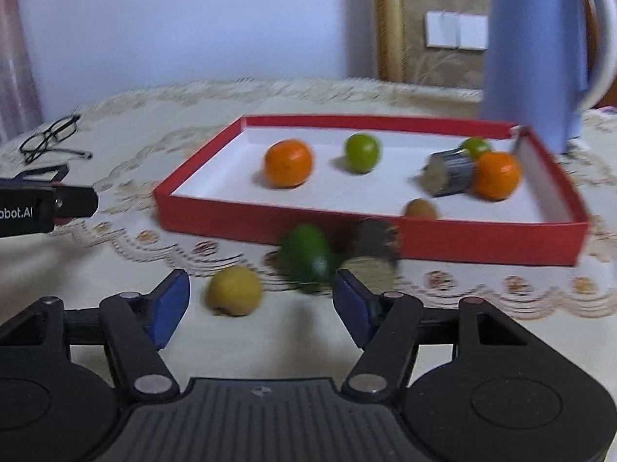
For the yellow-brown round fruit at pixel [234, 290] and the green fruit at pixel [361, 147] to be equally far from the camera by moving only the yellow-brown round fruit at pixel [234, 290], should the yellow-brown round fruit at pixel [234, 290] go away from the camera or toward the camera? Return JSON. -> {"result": "away from the camera"}
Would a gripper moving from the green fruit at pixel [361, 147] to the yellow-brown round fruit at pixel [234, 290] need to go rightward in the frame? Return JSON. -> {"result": "no"}
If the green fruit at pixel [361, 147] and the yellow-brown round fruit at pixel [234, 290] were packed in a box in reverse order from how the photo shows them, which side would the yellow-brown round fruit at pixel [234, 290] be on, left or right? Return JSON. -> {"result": "right"}
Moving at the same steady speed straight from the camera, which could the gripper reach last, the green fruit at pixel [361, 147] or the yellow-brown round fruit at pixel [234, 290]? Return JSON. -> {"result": "the green fruit"}
